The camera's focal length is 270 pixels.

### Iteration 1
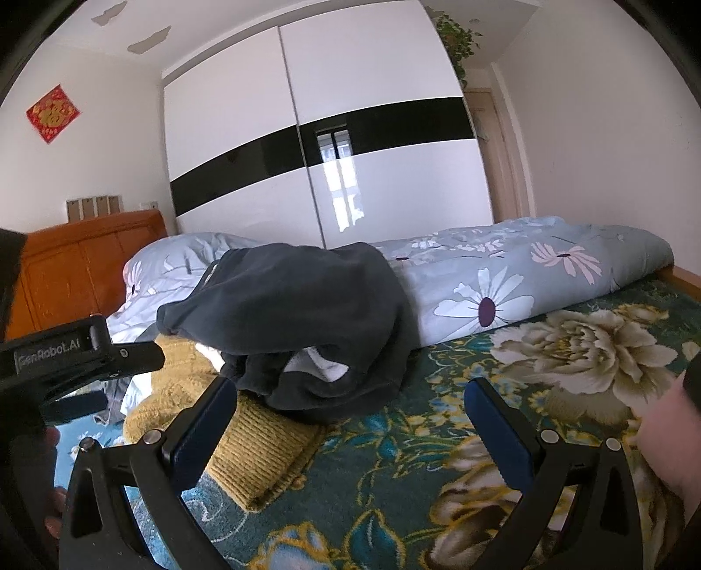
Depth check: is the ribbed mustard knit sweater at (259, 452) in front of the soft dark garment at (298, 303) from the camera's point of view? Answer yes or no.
yes
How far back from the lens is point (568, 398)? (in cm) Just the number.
17.8
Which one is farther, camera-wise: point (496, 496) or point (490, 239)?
point (490, 239)

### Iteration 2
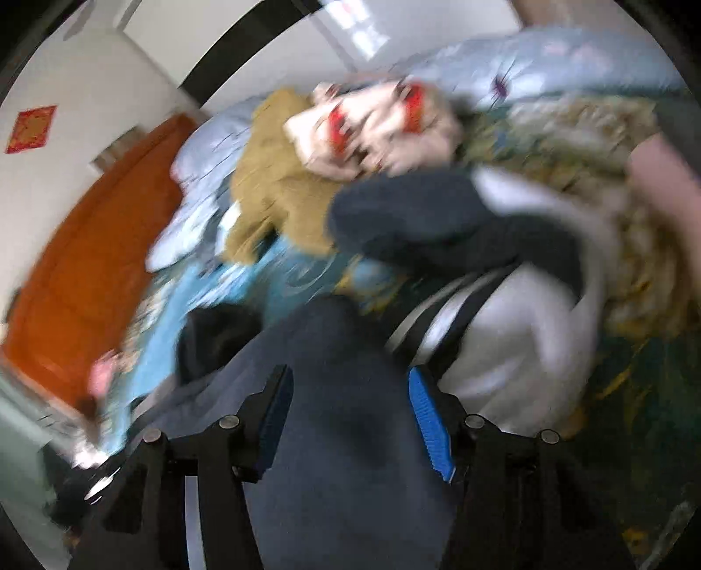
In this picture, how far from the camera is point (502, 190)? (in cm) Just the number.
10.8
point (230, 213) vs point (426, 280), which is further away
point (230, 213)
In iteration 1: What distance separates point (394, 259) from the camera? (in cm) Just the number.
72.2
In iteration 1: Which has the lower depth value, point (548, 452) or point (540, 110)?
point (548, 452)
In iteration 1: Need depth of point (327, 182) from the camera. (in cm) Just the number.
140.6
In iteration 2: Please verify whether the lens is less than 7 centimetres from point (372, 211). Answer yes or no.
no
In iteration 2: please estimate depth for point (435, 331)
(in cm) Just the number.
13.6
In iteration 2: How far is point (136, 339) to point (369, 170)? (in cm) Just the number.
89.8
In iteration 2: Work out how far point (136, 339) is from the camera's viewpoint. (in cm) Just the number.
69.6
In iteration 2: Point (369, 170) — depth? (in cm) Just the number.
30.0
